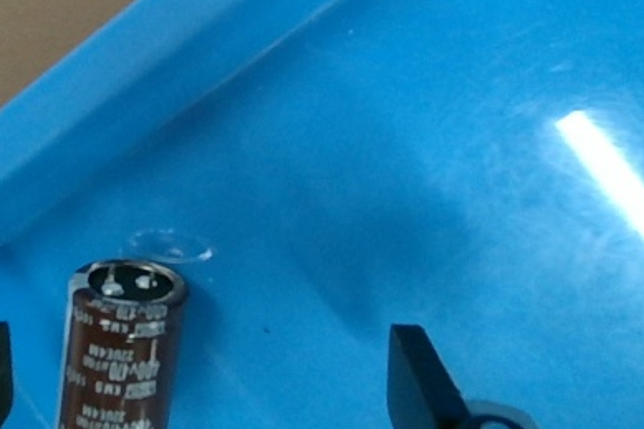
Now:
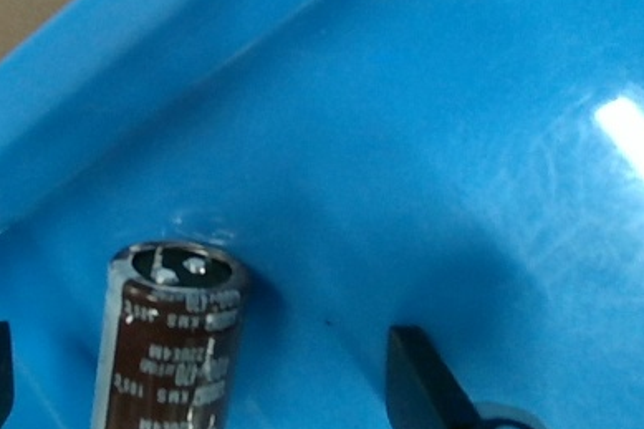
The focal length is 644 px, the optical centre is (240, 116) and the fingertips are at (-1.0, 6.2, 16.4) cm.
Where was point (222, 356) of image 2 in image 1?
[154, 358]
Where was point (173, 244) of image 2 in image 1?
[126, 262]
